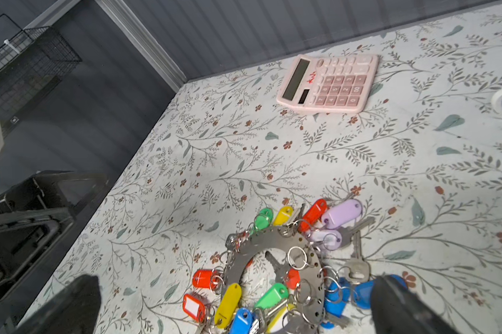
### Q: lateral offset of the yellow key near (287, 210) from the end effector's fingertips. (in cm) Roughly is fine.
right by 8 centimetres

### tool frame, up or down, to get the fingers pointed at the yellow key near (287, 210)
down

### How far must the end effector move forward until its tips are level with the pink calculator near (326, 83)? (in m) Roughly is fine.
around 0.39 metres

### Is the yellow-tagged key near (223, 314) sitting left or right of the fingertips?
left

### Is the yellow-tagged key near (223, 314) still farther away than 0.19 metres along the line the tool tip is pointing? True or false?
false

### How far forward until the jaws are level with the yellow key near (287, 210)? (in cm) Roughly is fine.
around 24 centimetres

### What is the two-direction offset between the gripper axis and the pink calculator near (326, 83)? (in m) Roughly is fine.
right by 0.16 metres, then down by 0.06 metres

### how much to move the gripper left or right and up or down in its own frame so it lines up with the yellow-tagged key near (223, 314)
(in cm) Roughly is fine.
left by 1 centimetre, then down by 25 centimetres

